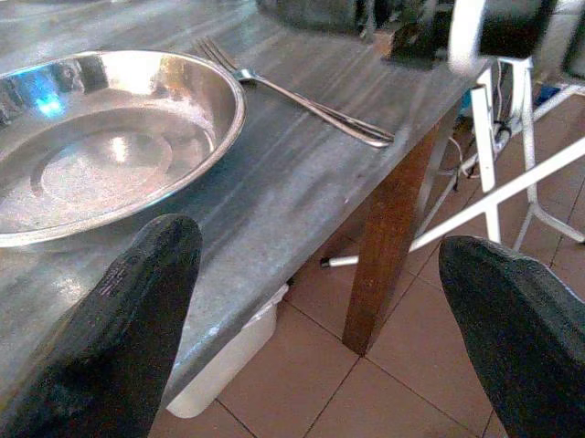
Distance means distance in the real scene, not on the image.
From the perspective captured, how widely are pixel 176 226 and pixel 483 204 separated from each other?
0.73m

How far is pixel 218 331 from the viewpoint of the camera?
14.5 centimetres

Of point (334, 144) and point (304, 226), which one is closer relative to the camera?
point (304, 226)

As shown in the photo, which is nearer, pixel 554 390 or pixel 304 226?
pixel 554 390

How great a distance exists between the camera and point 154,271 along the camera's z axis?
71 mm

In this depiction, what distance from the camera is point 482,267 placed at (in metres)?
0.08

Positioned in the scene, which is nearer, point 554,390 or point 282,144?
point 554,390

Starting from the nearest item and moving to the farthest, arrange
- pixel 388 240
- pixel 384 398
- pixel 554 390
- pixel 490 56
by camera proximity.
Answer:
pixel 554 390 → pixel 490 56 → pixel 388 240 → pixel 384 398

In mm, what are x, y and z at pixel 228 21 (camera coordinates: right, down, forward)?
(-67, -192, 364)

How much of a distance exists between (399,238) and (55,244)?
0.45 metres

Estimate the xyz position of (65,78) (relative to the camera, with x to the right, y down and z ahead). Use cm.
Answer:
(-14.2, -8.5, 22.5)

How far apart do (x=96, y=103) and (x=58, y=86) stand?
0.98 inches

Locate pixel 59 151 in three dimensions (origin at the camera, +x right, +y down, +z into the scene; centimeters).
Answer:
(-13.4, -3.7, 20.9)

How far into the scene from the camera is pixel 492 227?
2.478 feet

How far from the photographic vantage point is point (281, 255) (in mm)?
168

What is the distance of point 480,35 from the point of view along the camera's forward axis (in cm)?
16.7

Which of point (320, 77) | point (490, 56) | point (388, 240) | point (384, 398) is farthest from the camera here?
point (384, 398)

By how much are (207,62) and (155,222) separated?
0.17 metres

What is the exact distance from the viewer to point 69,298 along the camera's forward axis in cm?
15.2

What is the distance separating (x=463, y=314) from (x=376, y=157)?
139 millimetres

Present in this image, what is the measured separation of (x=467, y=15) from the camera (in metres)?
0.16

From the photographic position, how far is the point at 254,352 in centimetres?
86.8

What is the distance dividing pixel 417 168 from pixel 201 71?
11.48 inches
